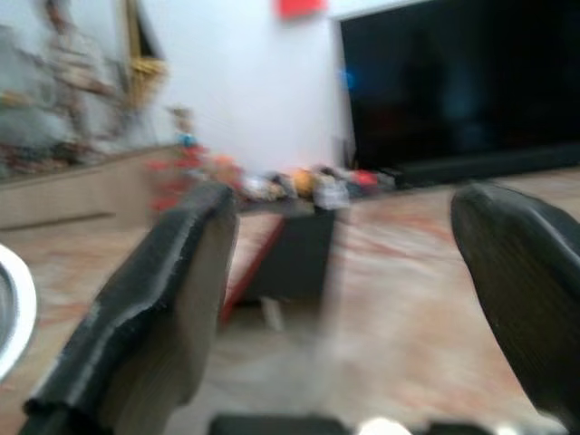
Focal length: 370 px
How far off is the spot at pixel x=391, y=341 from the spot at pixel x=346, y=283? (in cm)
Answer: 13.4 cm
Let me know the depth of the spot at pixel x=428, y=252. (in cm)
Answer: 49.2 cm
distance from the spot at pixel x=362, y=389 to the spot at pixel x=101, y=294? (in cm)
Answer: 26.9 cm
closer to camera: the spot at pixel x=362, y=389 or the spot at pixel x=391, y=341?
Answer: the spot at pixel x=362, y=389
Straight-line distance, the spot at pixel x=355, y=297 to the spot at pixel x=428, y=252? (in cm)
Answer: 13.9 cm
